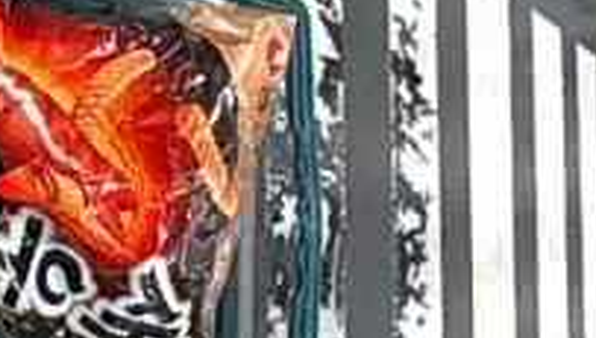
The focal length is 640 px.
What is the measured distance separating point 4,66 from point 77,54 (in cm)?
2.9

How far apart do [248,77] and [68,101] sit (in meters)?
0.083

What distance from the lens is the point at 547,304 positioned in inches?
152.50

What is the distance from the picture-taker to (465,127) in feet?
9.785

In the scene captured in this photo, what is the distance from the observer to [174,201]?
9.88 inches

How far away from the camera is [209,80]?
268 millimetres

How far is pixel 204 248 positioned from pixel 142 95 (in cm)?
6.7

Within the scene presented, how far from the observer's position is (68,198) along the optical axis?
0.234m

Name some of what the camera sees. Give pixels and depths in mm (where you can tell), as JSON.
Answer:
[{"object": "plastic crate", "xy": [300, 221]}, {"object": "black-and-red snack bag", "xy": [95, 171], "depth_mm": 239}]

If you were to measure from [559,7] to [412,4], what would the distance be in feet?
7.166

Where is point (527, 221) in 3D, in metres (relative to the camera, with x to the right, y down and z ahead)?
(1.214, 0.289, 3.638)

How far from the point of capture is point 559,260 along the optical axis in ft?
13.445

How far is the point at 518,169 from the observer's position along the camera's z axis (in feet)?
11.658

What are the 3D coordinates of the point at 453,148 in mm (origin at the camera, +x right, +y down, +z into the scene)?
(654, -86, 2870)

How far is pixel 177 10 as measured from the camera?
0.282 meters

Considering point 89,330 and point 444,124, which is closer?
point 89,330

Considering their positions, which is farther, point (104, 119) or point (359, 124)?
point (359, 124)
